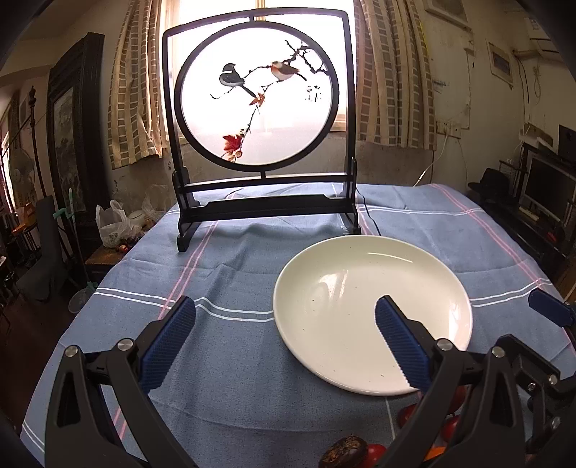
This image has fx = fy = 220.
closer to viewer the point at (265, 153) vs the white plastic bag at (113, 227): the point at (265, 153)
the point at (358, 97) vs the point at (201, 194) depth delta: 6.3in
extra depth of the point at (424, 190) over the point at (364, 250): 10.4in
less depth (the point at (390, 397) vs the point at (196, 275)): the point at (390, 397)
